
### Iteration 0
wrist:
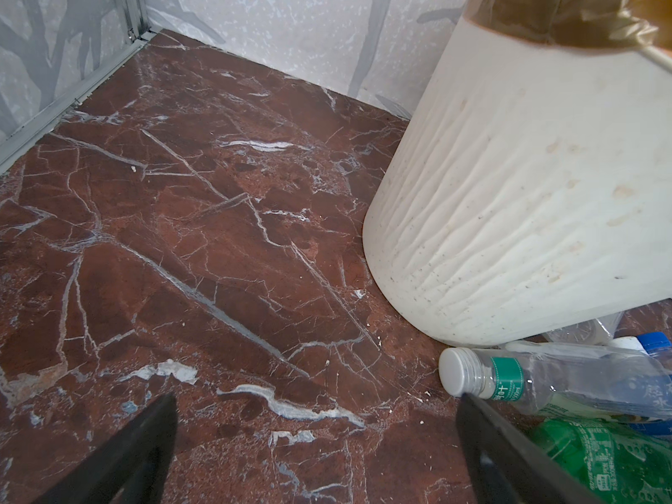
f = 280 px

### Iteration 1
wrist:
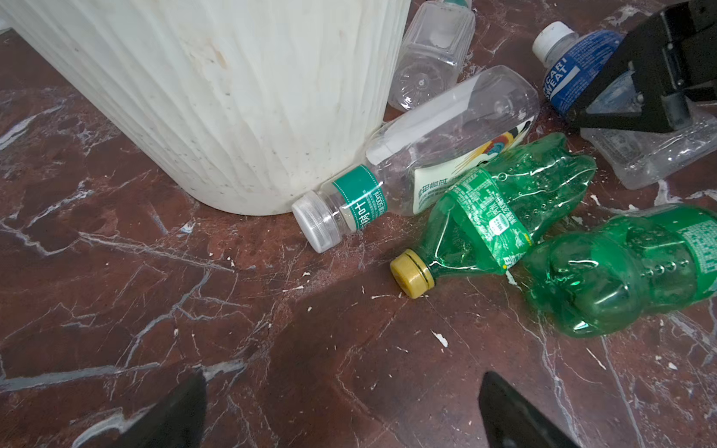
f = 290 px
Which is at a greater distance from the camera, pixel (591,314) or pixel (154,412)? Pixel (591,314)
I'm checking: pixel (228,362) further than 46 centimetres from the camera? No
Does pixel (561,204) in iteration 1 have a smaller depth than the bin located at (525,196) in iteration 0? No
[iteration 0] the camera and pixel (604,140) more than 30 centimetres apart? No
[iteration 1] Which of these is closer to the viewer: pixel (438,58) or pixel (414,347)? Pixel (414,347)
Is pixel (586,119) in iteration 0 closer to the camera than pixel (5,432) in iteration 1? Yes
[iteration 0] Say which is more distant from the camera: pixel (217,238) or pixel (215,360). Pixel (217,238)
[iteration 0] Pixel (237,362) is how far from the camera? About 23.7 centimetres
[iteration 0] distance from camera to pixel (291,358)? About 25.3 centimetres
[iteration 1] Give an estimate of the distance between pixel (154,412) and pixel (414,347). About 16.8 centimetres
